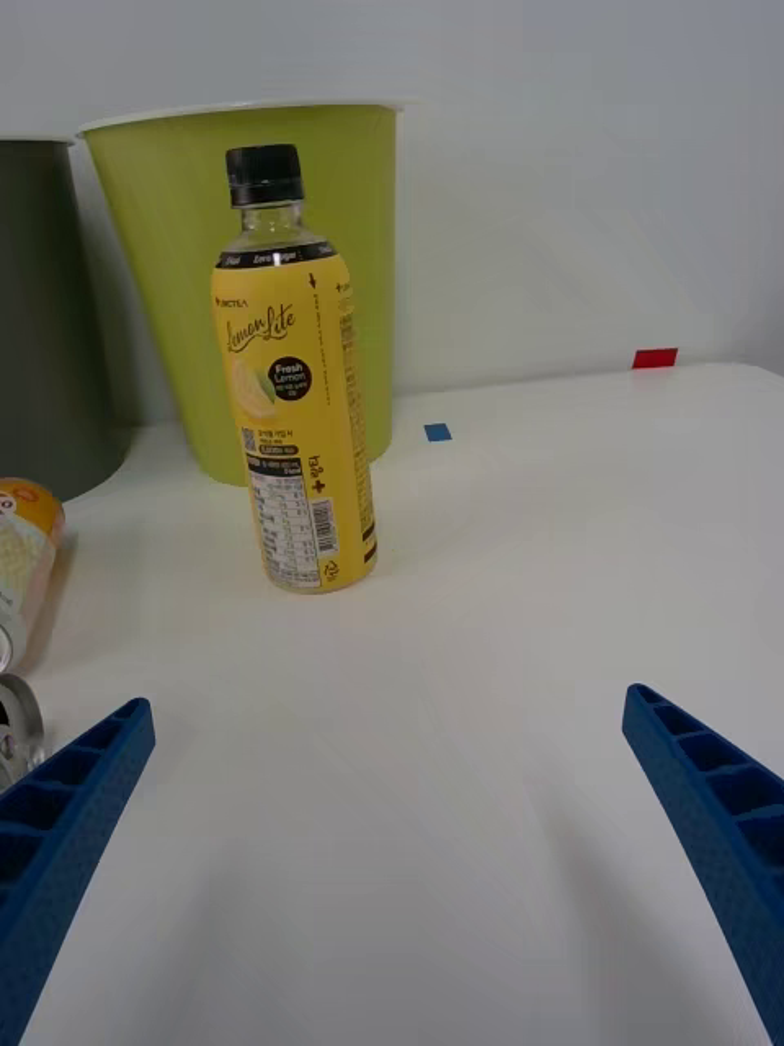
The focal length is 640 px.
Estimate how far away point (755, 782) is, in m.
0.113
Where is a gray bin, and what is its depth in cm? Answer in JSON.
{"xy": [56, 412], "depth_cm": 43.6}
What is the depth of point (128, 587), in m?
0.358
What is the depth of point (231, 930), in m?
0.191
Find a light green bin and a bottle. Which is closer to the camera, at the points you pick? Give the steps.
Light green bin: pixel (167, 193), depth ≈ 35.9 cm
Bottle: pixel (285, 314), depth ≈ 26.6 cm
Compare the depths: 26.6 < 35.9
Closer to the camera: bottle
